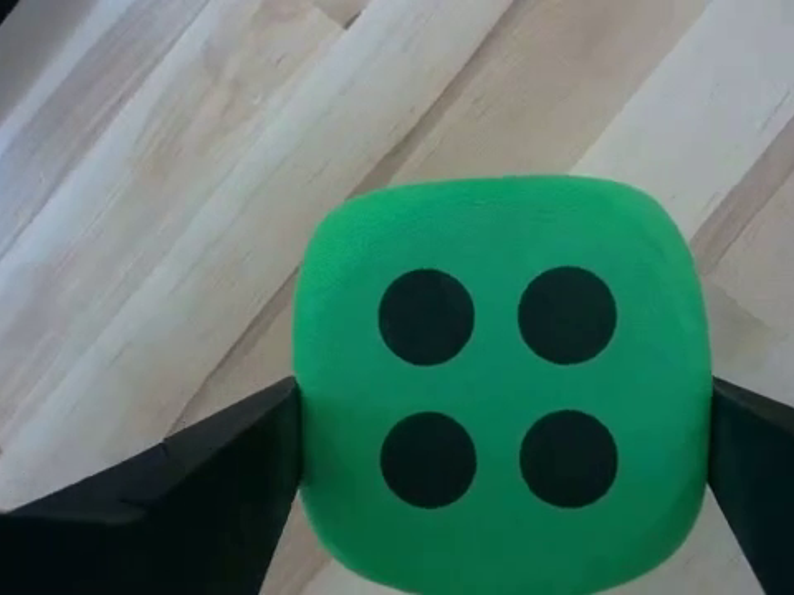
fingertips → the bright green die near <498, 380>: 0.017 metres
